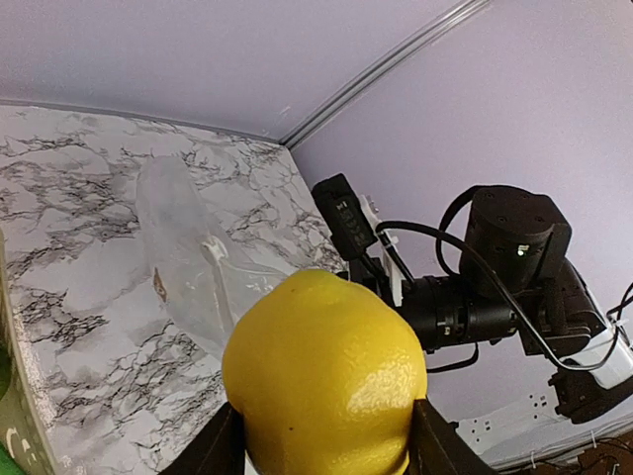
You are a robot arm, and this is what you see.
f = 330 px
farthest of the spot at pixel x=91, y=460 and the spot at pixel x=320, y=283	spot at pixel x=91, y=460
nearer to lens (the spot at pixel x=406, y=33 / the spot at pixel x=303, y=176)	spot at pixel x=406, y=33
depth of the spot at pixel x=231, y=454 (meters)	0.078
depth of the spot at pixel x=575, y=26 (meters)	0.476
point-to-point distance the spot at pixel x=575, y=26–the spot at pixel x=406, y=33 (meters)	0.396
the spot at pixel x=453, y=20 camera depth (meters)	0.607
